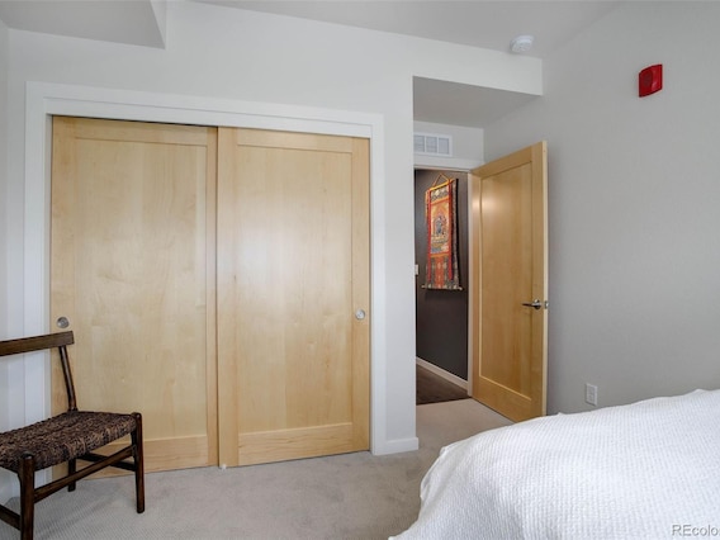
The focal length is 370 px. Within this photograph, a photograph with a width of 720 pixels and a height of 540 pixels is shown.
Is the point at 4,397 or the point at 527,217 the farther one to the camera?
the point at 527,217

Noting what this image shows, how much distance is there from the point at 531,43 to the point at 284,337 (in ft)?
7.90

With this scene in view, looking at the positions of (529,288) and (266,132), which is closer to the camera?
(266,132)

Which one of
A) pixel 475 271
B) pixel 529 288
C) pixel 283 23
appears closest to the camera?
pixel 283 23

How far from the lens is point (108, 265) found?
1915 mm

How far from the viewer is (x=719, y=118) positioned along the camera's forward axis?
165 centimetres

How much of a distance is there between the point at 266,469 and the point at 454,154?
2679 millimetres

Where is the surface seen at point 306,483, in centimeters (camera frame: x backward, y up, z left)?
(-192, -111, 28)

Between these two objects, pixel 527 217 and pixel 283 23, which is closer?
pixel 283 23

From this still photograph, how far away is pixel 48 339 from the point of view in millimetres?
1721

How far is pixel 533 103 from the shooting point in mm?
2701

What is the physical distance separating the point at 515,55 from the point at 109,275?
2885 mm

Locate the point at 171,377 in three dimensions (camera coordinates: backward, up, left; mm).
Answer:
(-2014, -593, 1045)

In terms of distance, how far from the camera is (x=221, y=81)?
6.57 ft

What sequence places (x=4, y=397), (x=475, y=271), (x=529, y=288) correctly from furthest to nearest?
(x=475, y=271)
(x=529, y=288)
(x=4, y=397)

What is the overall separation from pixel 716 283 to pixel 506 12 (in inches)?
68.1

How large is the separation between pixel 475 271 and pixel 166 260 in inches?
92.8

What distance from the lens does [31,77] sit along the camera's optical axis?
1.77 m

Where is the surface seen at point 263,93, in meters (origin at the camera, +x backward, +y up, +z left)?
(-2.06, 0.99, 0.55)

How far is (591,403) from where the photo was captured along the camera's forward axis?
2.29 meters

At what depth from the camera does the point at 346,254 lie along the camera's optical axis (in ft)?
7.34

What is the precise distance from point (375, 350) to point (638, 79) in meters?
2.02

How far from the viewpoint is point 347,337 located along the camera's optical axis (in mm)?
2245
